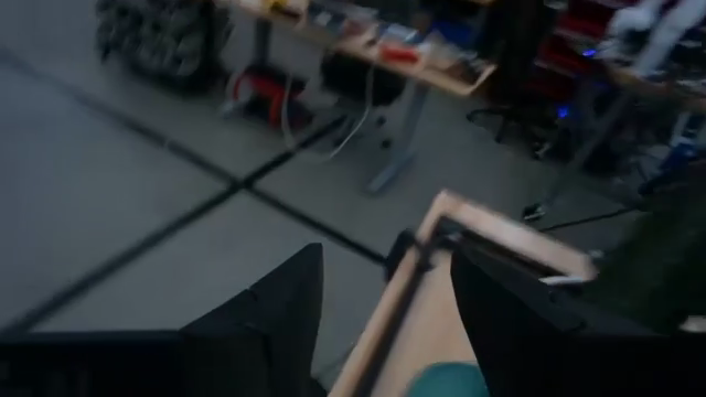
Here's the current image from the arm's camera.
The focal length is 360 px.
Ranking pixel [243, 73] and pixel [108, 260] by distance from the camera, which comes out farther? pixel [243, 73]
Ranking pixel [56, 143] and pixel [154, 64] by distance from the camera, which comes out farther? pixel [154, 64]
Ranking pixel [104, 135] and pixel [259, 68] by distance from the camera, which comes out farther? pixel [259, 68]
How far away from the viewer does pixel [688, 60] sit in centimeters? 230 centimetres
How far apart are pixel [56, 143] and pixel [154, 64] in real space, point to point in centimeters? 104 centimetres
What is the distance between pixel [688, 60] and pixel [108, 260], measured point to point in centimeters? 350 centimetres
